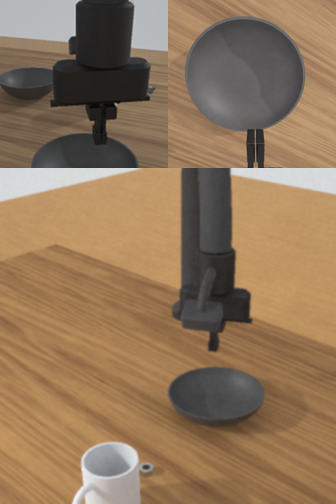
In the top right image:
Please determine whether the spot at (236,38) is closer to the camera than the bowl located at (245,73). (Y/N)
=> Y.
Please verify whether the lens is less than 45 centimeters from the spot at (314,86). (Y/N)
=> Y.
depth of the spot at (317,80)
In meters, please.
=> 0.197 meters.
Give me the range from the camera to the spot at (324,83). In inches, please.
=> 7.8 inches.
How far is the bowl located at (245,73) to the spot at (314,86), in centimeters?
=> 12.1 centimeters.
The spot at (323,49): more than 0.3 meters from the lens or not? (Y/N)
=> N.
